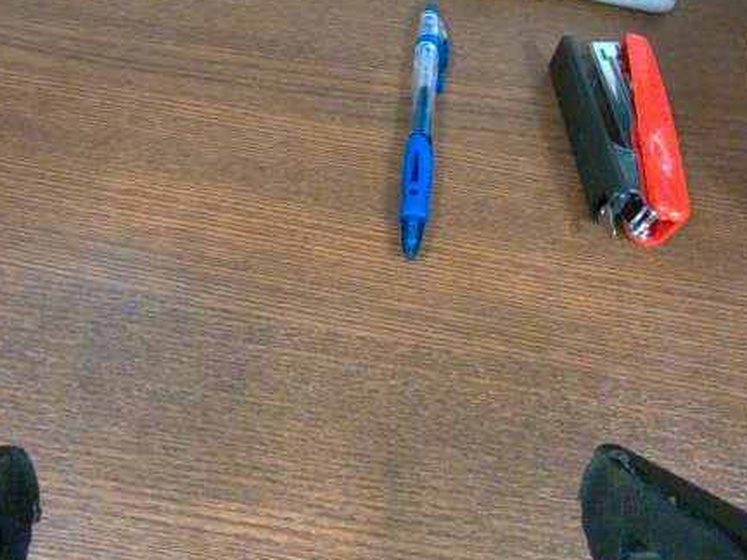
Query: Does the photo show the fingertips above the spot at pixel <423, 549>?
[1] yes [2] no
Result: [1]
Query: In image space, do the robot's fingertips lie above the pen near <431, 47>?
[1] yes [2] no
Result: [2]
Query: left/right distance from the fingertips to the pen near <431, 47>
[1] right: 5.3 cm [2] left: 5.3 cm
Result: [1]
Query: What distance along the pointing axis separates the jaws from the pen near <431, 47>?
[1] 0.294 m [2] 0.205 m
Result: [2]
